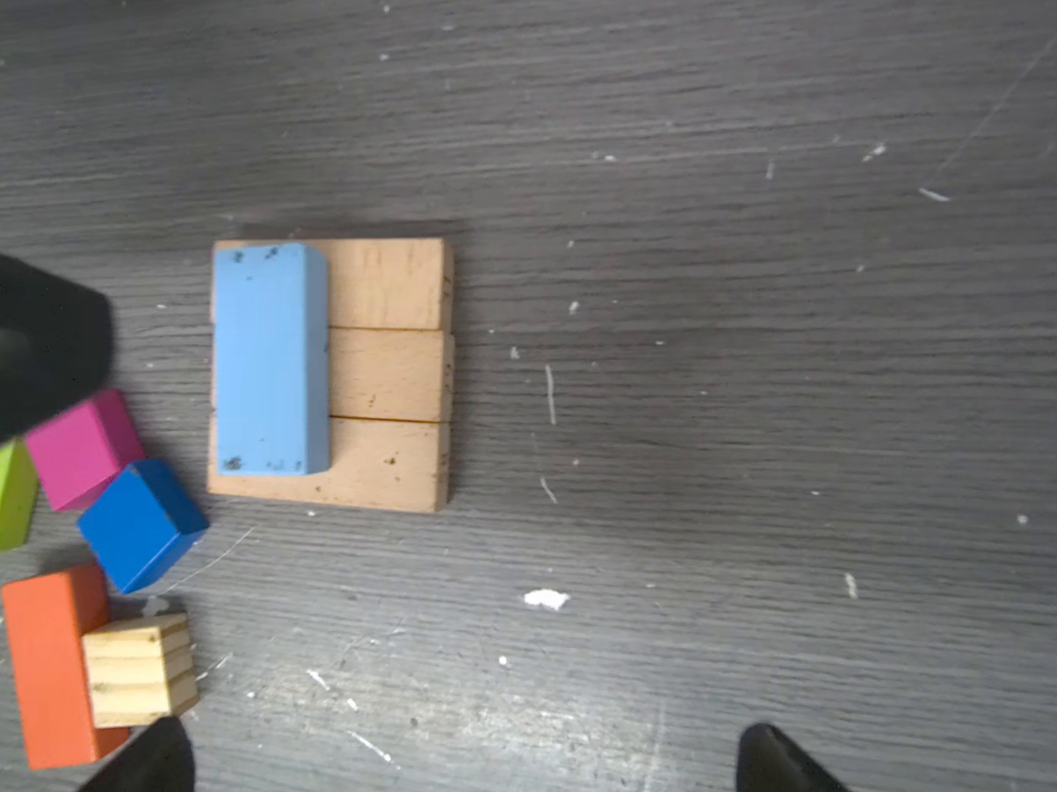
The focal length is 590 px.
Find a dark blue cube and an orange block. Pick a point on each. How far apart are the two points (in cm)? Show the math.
Dark blue cube: pixel (141, 529), depth ≈ 19.1 cm
Orange block: pixel (58, 605), depth ≈ 19.7 cm
Offset in the image plane ≈ 4.0 cm
Depth offset = 19.7 − 19.1 = 0.6 cm
Distance = √(offset in the image plane² + depth offset²) = √(4.0² + 0.6²) = 4.0 cm
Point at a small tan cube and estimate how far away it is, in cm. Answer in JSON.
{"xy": [141, 664], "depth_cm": 19.3}
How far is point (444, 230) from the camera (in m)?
0.183
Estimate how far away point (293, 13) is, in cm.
19.5
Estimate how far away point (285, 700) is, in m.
0.198
